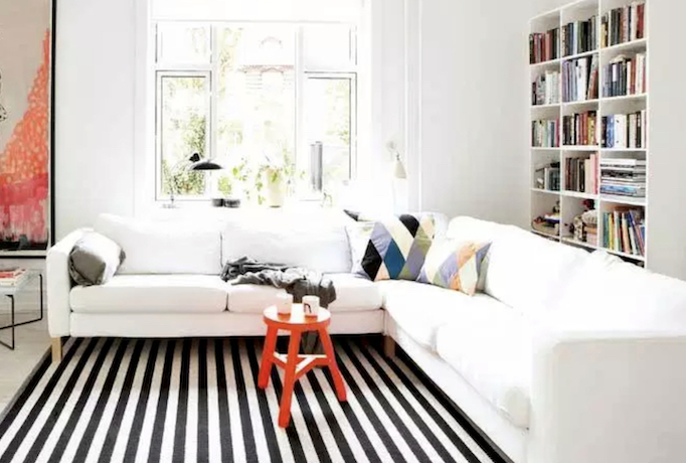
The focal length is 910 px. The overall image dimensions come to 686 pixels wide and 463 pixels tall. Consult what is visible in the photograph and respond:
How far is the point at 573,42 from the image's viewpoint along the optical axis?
18.9 ft

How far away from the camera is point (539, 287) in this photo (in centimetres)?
426

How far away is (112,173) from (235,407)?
2.73 m

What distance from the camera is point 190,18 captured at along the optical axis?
21.2ft

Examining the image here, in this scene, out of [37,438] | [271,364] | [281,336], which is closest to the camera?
[37,438]

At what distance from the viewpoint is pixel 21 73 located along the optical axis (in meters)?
6.28

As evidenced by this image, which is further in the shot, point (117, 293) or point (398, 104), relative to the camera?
point (398, 104)

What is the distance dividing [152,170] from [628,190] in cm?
326

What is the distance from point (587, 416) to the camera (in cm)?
269

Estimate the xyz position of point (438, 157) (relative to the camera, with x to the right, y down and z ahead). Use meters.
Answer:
(0.68, -0.53, 6.54)

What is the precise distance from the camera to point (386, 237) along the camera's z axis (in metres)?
5.51

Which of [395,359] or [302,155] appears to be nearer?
[395,359]

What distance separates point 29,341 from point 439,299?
2532 mm

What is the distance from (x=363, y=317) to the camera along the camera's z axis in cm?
520

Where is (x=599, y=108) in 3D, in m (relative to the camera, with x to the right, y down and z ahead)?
(1.53, -0.73, 5.42)

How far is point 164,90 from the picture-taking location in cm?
655

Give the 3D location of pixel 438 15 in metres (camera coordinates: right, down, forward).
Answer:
(0.68, -1.53, 6.48)

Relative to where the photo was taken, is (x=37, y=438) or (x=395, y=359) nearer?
(x=37, y=438)

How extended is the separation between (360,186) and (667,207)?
91.7 inches

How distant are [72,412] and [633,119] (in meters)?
3.30

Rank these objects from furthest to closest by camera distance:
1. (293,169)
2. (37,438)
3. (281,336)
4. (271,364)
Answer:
(293,169), (281,336), (271,364), (37,438)

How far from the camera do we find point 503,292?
4.75m

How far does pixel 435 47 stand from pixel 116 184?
7.99 ft
